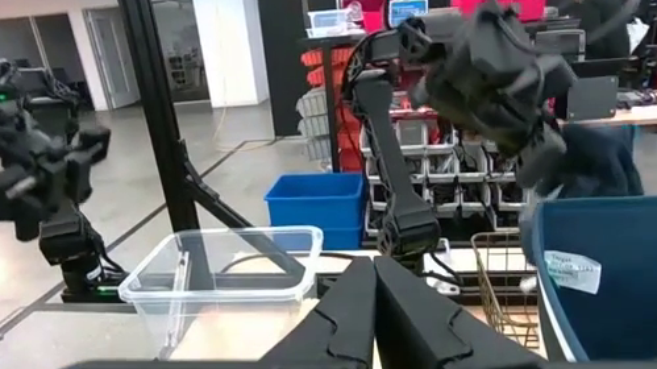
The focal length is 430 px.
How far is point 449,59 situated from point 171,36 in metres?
5.135

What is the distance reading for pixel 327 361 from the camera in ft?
0.184

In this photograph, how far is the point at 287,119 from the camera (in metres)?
4.576

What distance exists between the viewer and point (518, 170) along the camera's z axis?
1.437ft

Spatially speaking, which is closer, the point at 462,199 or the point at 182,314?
the point at 182,314

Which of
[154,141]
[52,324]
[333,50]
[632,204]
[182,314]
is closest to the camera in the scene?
[632,204]

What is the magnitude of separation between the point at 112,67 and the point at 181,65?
73.8cm

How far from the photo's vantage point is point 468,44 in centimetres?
40.0

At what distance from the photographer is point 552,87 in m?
0.444

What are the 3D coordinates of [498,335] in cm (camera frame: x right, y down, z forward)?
(2.6, 2.3, 6.4)

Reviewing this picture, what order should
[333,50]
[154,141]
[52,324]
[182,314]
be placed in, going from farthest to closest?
[333,50], [52,324], [154,141], [182,314]

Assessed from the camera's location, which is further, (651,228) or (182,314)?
(182,314)

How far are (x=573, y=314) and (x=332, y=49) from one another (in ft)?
8.155

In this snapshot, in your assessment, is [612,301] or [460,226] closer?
[612,301]

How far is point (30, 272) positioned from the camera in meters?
2.700

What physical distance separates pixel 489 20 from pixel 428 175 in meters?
1.990

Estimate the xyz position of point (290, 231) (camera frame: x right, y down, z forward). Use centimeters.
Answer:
(-6.1, 7.5, 67.7)

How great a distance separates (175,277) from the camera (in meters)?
0.679

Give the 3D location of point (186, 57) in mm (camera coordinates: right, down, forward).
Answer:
(-1661, -1482, 5010)

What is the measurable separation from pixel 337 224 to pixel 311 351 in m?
2.425

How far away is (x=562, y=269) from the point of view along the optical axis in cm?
39.5

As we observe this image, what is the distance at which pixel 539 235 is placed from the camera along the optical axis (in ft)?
1.175

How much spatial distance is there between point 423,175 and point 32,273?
2.520m
